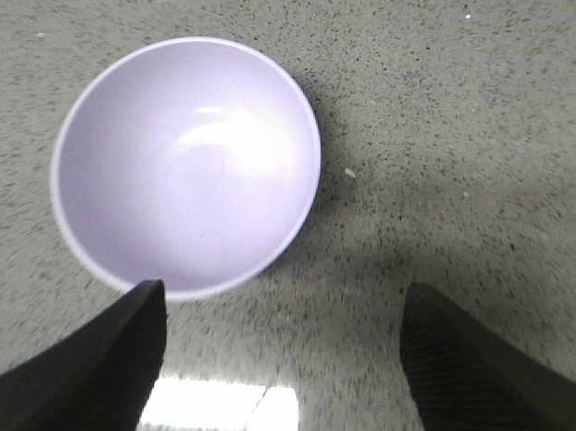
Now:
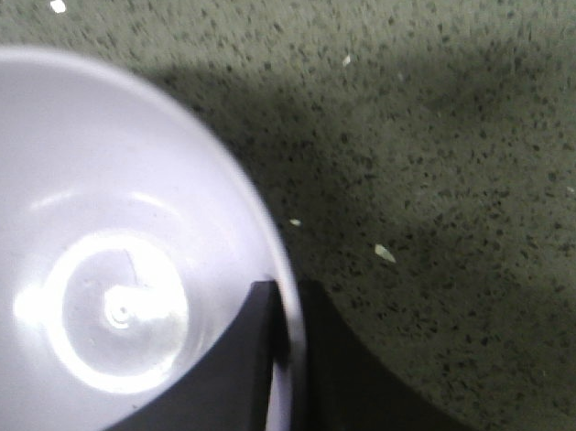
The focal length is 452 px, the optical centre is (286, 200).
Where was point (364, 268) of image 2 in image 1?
[339, 179]
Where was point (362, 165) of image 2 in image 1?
[340, 128]
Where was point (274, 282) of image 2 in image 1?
on the gripper
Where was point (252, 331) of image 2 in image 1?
on the gripper
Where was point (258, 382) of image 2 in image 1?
on the gripper
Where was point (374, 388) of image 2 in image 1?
on the gripper
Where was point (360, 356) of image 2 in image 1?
on the gripper
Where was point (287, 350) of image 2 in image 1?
on the gripper
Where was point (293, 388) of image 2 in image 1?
on the gripper
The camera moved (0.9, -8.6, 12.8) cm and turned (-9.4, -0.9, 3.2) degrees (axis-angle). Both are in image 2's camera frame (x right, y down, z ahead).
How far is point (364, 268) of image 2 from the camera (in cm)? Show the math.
Match in image 1: (339, 179)
Lens distortion: small
With the camera's turn undone = (339, 179) rotated by (9.4, 0.9, -3.2) degrees = (344, 100)
Parallax in y = 100 - 268 = -168 px
Pixels from centre = 100 - 200 = -100 px
Depth = (focal length * move down - pixels from centre * move ahead) / parallax = (452 * (-8.6) - (-100) * 12.8) / (-168) = (-3887.2 - (-1280)) / (-168) = -2607.2 / (-168) = 15.5 cm
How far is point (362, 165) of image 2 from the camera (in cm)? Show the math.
Match in image 1: (340, 128)
Lens distortion: small
With the camera's turn undone = (340, 128) rotated by (9.4, 0.9, -3.2) degrees = (343, 46)
Parallax in y = 46 - 165 = -119 px
Pixels from centre = 46 - 200 = -154 px
Depth = (focal length * move down - pixels from centre * move ahead) / parallax = (452 * (-8.6) - (-154) * 12.8) / (-119) = (-3887.2 - (-1971.2)) / (-119) = -1916 / (-119) = 16.1 cm
